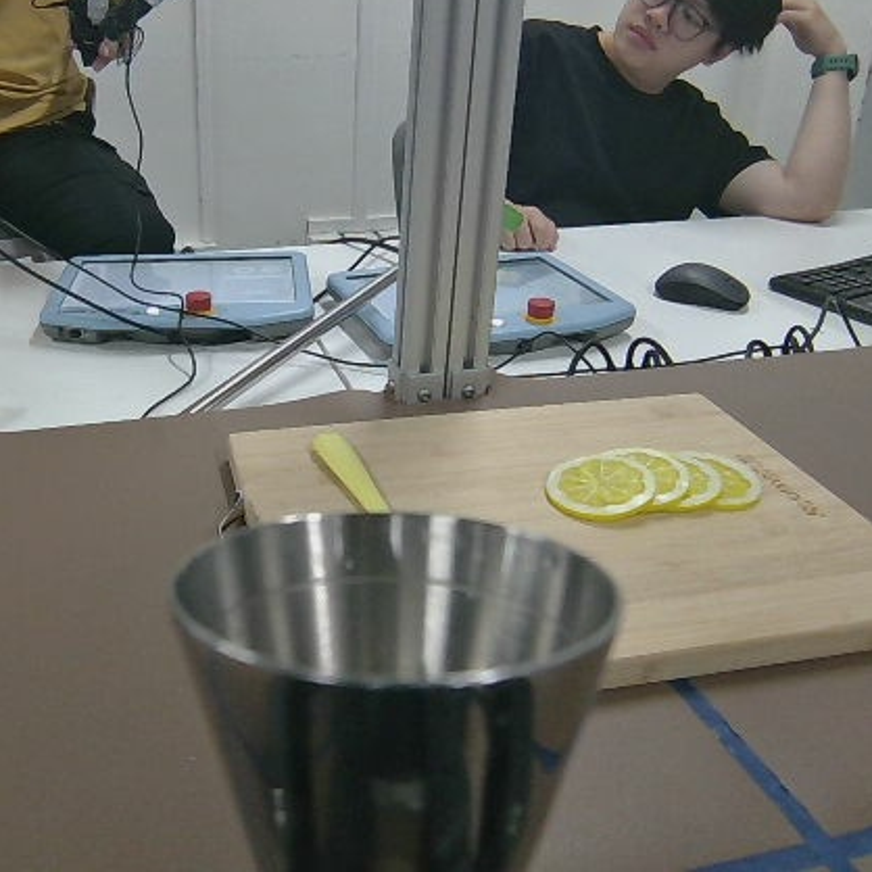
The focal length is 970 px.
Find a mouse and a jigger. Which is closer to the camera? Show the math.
Mouse: pixel (706, 286), depth ≈ 115.0 cm
Jigger: pixel (418, 745), depth ≈ 17.4 cm
Compare the depths: 17.4 < 115.0
Answer: jigger
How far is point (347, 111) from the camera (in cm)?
254.3
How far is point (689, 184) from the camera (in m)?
1.574
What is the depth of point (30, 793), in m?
0.374
